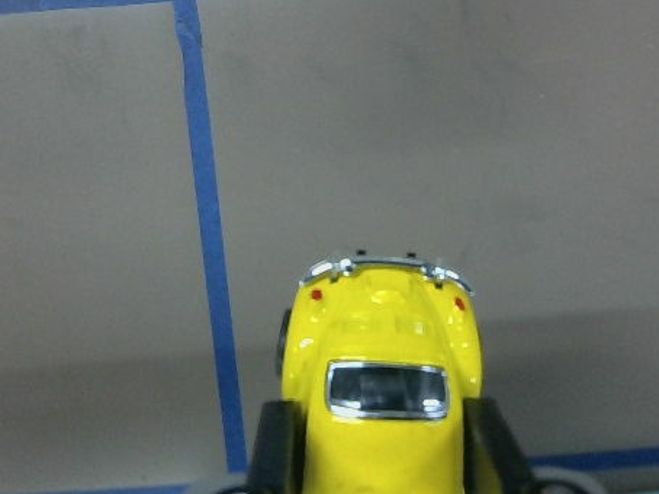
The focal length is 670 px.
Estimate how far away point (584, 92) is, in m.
0.296
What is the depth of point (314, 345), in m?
0.167
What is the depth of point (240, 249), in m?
0.311
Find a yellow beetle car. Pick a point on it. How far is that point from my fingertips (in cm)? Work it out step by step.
Where the fingertips would meet: pixel (379, 444), depth ≈ 16.0 cm
Yellow beetle car: pixel (378, 352), depth ≈ 15.5 cm
Ahead = object depth - fingertip depth = 15.5 - 16.0 = -0.5 cm
Right of the fingertips ≈ -0.1 cm
Down from the fingertips ≈ -2.3 cm
Distance = sqrt(ahead^2 + right^2 + down^2) = sqrt((-0.5)^2 + (-0.1)^2 + (-2.3)^2) = 2.4 cm
